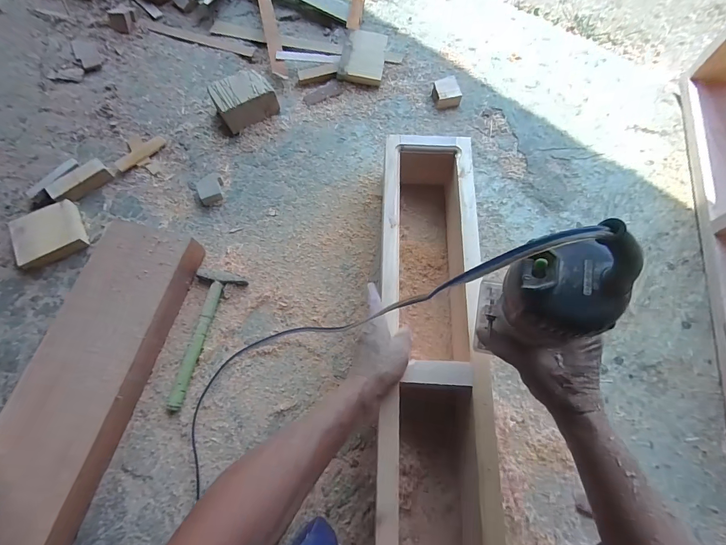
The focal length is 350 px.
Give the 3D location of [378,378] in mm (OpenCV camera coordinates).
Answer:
(19, 127, 425)

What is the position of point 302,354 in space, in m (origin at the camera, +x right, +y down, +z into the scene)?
(-0.103, 0.139, 0.599)

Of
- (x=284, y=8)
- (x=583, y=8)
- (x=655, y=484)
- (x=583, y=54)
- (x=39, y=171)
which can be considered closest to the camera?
(x=655, y=484)

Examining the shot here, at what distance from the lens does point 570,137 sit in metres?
0.750

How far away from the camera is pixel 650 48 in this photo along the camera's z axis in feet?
3.254

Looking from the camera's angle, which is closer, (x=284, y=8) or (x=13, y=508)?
(x=13, y=508)

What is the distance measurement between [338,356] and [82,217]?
1.910ft

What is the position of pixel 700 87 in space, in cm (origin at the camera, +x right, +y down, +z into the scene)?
(72.4, -39.7, 75.7)

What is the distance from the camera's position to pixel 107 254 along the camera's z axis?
599 millimetres

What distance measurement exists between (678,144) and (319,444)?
90.9cm

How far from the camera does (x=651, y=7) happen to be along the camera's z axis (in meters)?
1.052

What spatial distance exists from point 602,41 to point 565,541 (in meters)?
1.221

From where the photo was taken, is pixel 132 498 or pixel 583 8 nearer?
pixel 132 498

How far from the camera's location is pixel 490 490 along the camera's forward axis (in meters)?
0.421

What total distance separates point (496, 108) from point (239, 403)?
0.791m

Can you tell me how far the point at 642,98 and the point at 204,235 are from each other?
3.253ft

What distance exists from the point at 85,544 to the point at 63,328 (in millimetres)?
314

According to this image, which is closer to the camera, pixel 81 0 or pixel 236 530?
pixel 236 530

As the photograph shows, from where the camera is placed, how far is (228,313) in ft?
2.055

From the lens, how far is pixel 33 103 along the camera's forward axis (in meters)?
0.826

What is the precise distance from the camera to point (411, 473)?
0.511 metres

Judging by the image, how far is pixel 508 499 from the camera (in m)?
0.506

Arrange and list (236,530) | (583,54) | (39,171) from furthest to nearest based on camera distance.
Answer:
1. (583,54)
2. (39,171)
3. (236,530)
